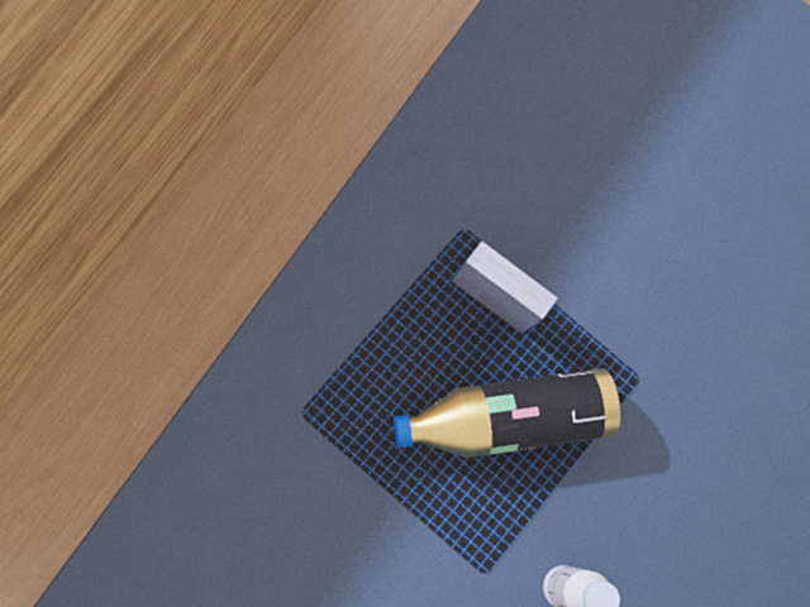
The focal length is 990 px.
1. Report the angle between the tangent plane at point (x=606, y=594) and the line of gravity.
90 degrees
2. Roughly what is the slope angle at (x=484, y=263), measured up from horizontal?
1 degree
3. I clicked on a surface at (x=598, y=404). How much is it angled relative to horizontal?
4 degrees
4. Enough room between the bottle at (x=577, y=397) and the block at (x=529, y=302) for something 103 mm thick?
nope
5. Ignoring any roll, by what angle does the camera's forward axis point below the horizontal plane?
77 degrees
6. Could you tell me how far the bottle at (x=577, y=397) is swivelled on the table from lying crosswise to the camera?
8 degrees
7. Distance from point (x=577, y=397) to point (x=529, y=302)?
103 mm
